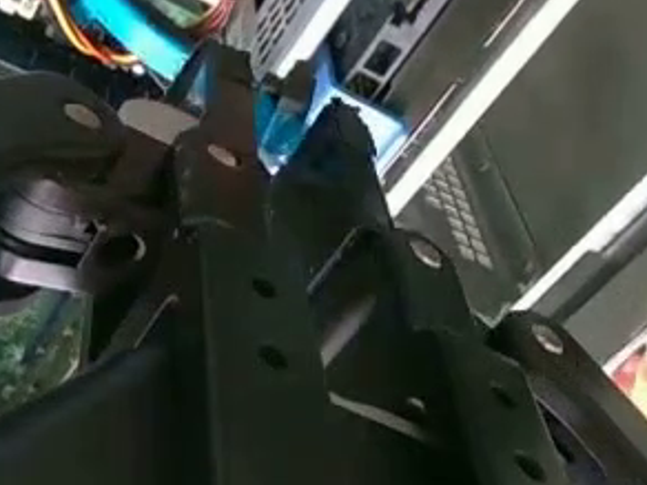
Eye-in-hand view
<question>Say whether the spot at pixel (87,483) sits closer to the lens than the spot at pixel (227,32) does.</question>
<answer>Yes.</answer>
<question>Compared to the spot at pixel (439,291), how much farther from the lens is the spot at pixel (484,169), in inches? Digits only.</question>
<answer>7.3</answer>
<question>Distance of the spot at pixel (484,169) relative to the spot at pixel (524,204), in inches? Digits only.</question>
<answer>1.1</answer>
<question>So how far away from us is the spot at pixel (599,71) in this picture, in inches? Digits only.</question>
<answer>10.6</answer>
